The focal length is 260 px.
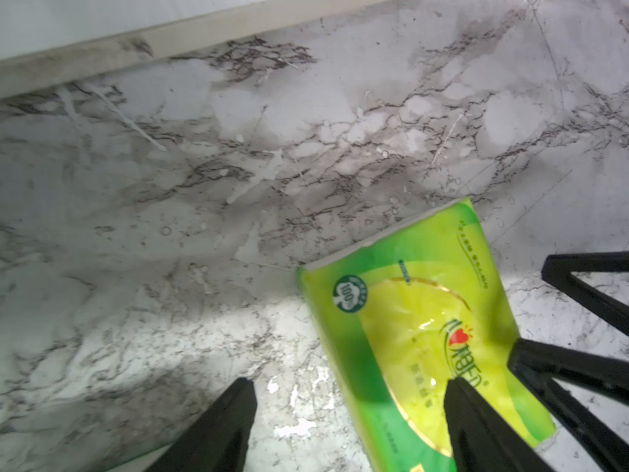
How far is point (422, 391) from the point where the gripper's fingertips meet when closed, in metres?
0.045

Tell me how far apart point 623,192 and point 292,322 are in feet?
1.059

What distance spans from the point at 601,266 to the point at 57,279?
0.305 m

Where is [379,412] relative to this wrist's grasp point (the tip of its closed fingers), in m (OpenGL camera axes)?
(0.018, -0.022, -0.020)

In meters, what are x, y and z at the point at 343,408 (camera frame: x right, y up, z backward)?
(0.020, -0.109, -0.176)

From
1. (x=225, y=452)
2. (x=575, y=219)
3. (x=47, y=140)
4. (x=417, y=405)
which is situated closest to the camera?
(x=225, y=452)

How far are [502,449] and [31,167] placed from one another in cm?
23.5

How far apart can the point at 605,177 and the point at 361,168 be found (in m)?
0.237

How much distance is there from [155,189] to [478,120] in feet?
0.768

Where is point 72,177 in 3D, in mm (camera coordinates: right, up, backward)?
(-132, 30, -164)

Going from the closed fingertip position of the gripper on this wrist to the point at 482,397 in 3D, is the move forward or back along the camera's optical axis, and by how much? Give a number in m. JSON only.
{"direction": "back", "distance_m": 0.019}

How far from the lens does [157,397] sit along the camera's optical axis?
0.163m

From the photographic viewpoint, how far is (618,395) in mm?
75

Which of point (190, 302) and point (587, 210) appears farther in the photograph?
point (587, 210)

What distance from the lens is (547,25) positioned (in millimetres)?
211

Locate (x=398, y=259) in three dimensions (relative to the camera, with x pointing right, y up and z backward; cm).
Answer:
(3.9, -1.0, -11.7)

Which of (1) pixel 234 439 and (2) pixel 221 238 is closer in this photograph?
(1) pixel 234 439

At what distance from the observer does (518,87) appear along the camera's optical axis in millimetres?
205

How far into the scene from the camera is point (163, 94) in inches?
6.73

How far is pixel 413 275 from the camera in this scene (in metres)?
0.117

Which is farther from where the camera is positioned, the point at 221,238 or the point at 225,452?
the point at 221,238

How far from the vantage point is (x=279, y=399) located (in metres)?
0.171

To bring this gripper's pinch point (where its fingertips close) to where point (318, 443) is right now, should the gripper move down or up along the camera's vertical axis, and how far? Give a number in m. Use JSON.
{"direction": "down", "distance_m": 0.077}

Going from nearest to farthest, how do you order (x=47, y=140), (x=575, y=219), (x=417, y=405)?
(x=417, y=405) < (x=47, y=140) < (x=575, y=219)

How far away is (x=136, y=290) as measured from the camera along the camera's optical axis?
0.540 feet

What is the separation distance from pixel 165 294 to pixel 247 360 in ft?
0.201

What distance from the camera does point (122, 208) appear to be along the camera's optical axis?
0.166 meters
